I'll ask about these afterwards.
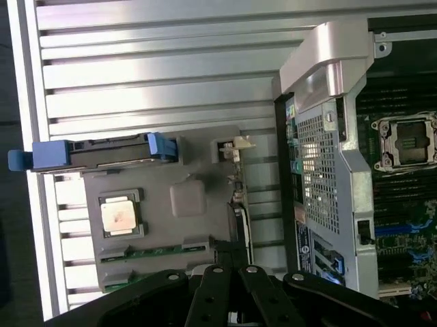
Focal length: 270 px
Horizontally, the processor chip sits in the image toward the left.
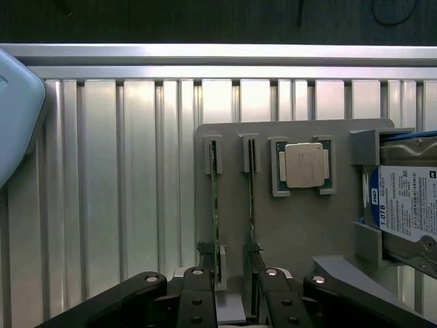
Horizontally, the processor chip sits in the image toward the right.
